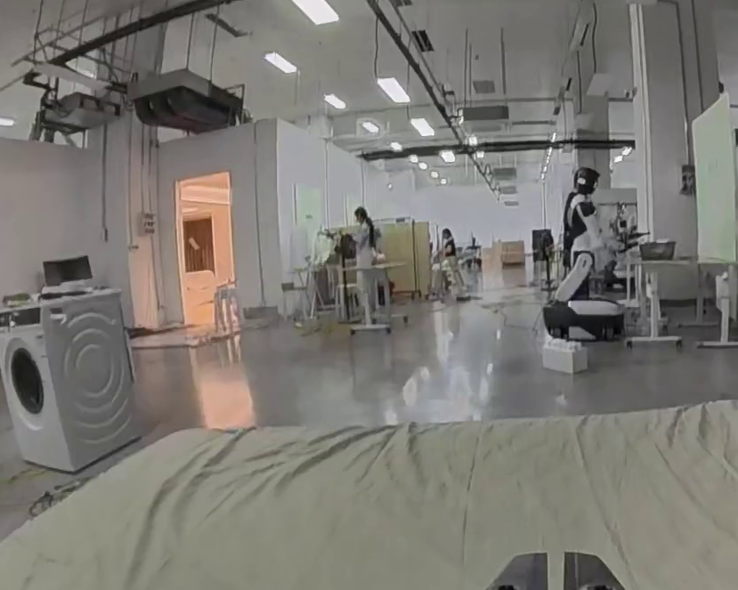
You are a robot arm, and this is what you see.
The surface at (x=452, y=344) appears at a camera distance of 4.64 meters.
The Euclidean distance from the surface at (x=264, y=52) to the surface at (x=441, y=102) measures 2.93 meters.
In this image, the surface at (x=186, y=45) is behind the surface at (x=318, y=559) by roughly 6.28 meters.
